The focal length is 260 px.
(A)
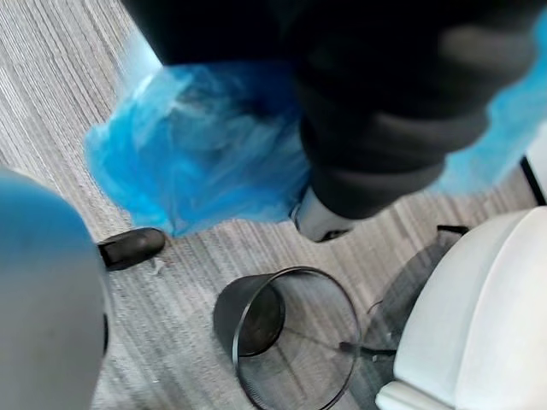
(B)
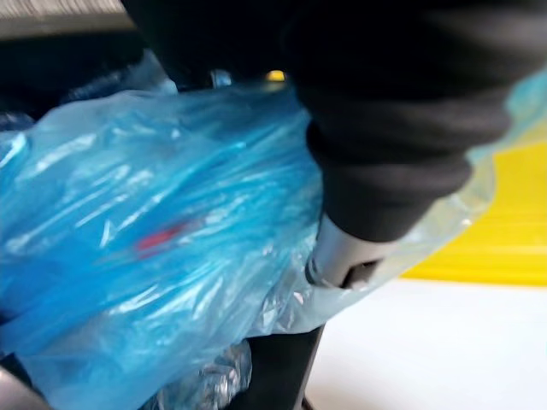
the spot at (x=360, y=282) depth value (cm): 10
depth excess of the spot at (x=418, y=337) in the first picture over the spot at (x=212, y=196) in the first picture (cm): 48
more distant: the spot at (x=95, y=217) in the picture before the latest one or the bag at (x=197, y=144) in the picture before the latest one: spot at (x=95, y=217) in the picture before the latest one
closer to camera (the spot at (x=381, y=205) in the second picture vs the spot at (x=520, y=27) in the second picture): spot at (x=520, y=27) in the second picture
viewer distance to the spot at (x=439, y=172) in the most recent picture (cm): 6
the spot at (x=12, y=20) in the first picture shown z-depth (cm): 49
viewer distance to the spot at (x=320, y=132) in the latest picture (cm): 7
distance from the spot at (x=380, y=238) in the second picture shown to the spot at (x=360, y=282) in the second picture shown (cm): 3
